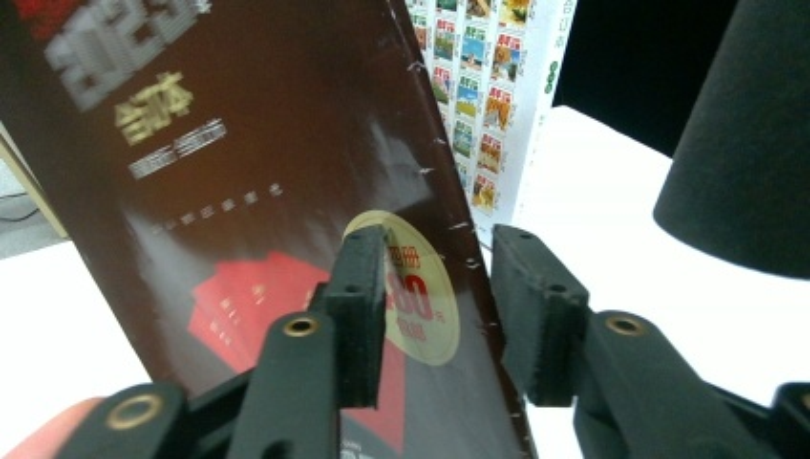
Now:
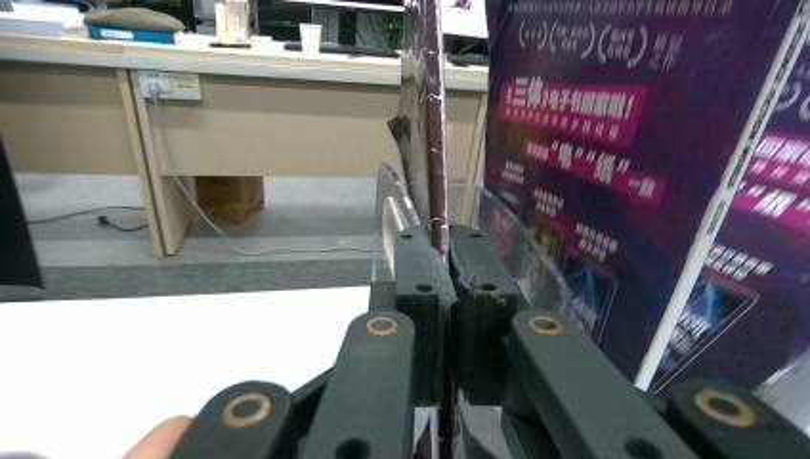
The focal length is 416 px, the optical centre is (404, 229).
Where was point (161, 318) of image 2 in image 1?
[32, 268]
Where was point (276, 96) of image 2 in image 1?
hidden
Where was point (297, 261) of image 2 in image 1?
hidden
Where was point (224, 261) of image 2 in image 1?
hidden
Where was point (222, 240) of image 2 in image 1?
hidden
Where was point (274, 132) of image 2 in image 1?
hidden
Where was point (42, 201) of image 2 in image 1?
out of view
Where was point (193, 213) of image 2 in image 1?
hidden
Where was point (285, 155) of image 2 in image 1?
hidden
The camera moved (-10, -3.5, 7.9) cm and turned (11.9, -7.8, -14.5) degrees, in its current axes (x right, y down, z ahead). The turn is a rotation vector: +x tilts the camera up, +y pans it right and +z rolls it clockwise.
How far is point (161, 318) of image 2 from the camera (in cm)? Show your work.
Match in image 1: (32, 268)
Lens distortion: small
Without the rotation = (32, 268) rotated by (-11.9, 7.8, 14.5) degrees = (109, 267)
Disparity in x = 109 − 161 = -52 px
Pixels from centre = 109 − 404 = -295 px
Depth = (focal length × move right − pixels from centre × move ahead) / disparity = (416 × (-10) − (-295) × 7.9) / (-52) = (-4160 − (-2330.5)) / (-52) = -1829.5 / (-52) = 35.2 cm
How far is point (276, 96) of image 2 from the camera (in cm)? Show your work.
Match in image 1: hidden, so can't triangulate
Estimated depth ≈ 136.3 cm
